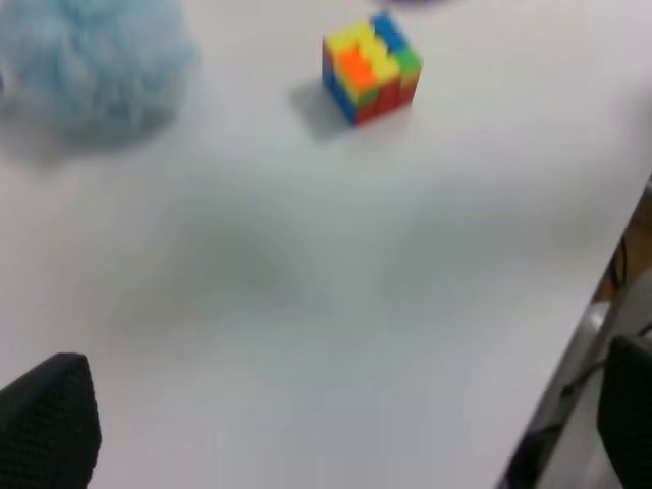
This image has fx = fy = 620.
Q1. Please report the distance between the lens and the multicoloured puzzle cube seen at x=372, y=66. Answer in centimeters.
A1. Approximately 48.7 cm.

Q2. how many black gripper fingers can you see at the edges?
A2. There are two black gripper fingers in view.

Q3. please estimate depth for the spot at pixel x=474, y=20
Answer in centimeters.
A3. Approximately 56.6 cm.

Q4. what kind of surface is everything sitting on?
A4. It's a plain white tabletop.

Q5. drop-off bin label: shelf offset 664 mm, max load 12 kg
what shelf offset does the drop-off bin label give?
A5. The label gives a shelf offset of 664 mm.

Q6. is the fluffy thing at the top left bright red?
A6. No, it's light blue.

